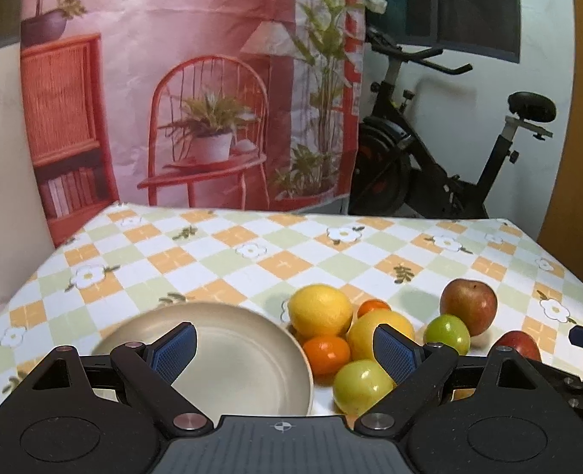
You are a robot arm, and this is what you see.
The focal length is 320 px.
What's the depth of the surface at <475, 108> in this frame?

Around 125 centimeters.

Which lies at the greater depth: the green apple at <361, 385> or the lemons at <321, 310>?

The lemons.

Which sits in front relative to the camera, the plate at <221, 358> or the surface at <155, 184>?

That would be the plate at <221, 358>.

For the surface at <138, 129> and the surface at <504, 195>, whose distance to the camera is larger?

The surface at <504, 195> lies farther out.

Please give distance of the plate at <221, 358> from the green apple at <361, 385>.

About 13 centimeters.

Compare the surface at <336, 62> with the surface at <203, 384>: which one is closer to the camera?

The surface at <203, 384>, by the look of it.

